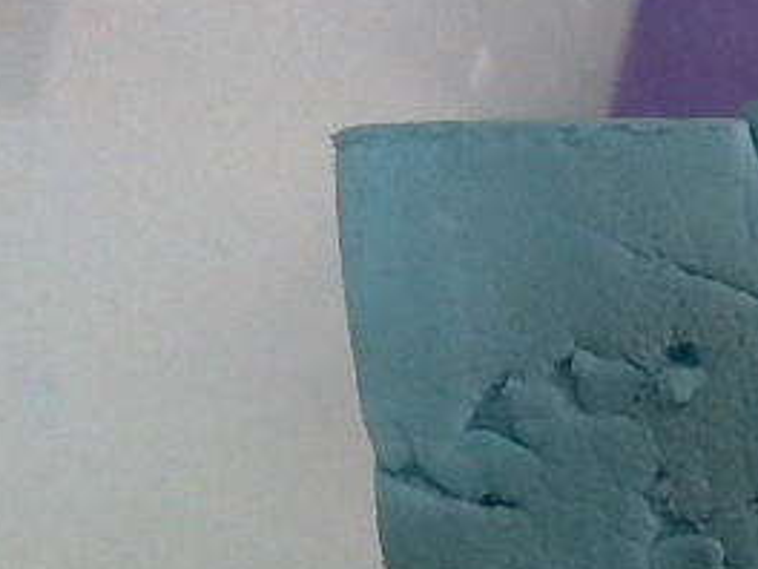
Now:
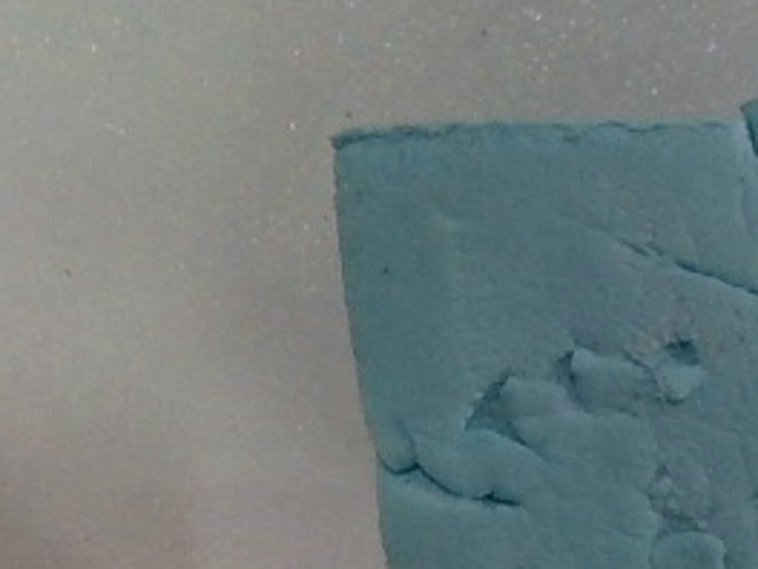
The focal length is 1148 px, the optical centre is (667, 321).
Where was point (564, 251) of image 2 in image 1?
moved
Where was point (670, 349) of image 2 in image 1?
moved
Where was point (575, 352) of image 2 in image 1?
moved
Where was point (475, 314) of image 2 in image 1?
moved
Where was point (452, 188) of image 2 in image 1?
moved
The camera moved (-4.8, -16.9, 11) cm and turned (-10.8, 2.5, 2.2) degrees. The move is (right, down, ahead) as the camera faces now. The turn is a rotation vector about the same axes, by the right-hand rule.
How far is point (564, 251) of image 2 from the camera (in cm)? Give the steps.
Same point in image 1: it moved, so can't triangulate
Estimated depth: about 7.1 cm
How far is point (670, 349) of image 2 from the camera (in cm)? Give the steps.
Same point in image 1: it moved, so can't triangulate
Estimated depth: about 7.2 cm
